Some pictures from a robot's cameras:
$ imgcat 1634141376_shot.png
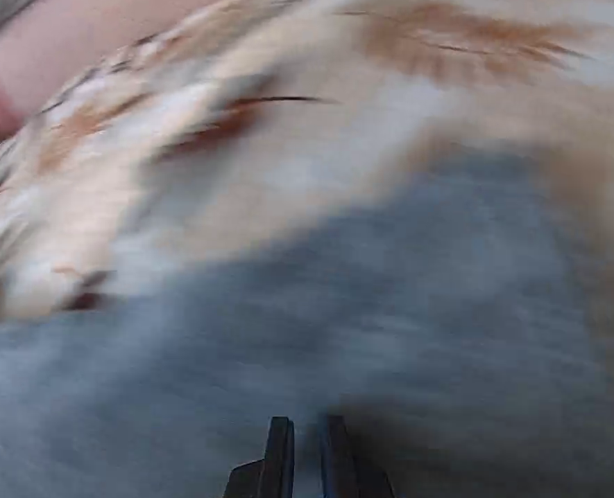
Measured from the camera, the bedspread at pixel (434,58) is twenty-six centimetres away.
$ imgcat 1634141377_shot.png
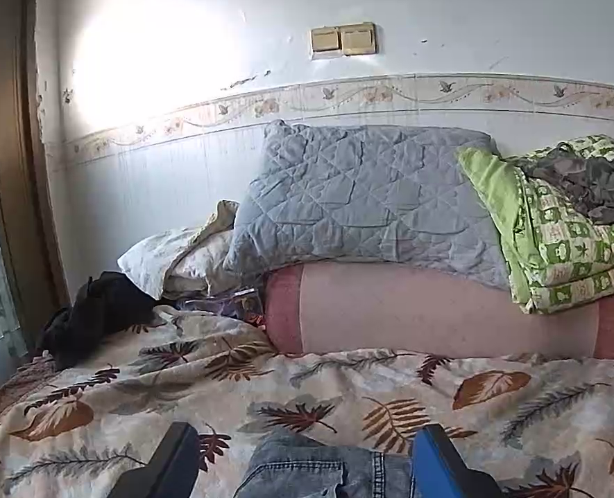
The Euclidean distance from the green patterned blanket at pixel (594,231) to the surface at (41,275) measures one hundred fifty-nine centimetres.
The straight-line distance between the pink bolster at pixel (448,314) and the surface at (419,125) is fifty centimetres.
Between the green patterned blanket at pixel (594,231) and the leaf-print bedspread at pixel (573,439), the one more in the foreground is the leaf-print bedspread.
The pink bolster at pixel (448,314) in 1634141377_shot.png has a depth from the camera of eighty centimetres.
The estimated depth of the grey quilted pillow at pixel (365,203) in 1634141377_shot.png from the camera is eighty-five centimetres.
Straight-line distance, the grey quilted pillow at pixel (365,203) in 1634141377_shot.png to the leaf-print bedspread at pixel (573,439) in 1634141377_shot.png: fifty-eight centimetres.
